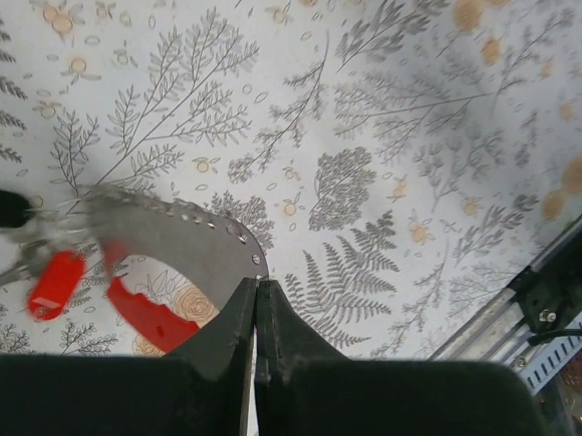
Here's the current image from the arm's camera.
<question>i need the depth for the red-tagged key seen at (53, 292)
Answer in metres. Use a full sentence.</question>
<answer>From the viewpoint of this photo, the red-tagged key seen at (53, 292) is 0.248 metres away.</answer>
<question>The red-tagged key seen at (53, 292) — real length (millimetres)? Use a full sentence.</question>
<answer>Tip to tip, the red-tagged key seen at (53, 292) measures about 49 millimetres.</answer>
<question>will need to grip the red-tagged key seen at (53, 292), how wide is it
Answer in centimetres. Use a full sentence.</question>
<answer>To fit around the red-tagged key seen at (53, 292), the fingers should spread 2.1 centimetres.</answer>
